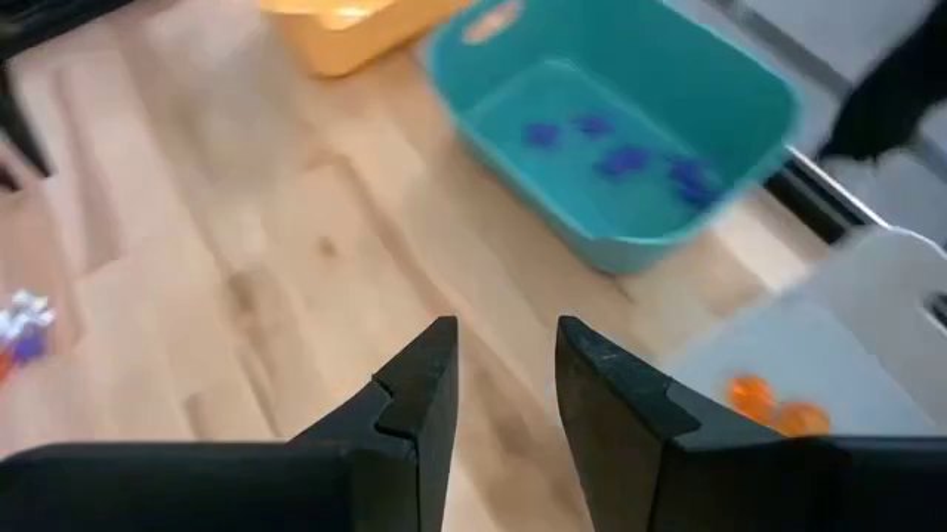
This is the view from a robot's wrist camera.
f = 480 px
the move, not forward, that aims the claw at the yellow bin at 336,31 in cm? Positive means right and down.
(-10.9, -9.1)
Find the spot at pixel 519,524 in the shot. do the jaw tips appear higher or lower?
Higher
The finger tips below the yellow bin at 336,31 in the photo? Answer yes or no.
Yes
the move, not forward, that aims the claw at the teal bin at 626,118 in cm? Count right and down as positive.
(10.7, -3.0)
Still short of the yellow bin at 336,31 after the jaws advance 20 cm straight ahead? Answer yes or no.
Yes
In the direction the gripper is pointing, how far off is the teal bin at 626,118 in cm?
27.7
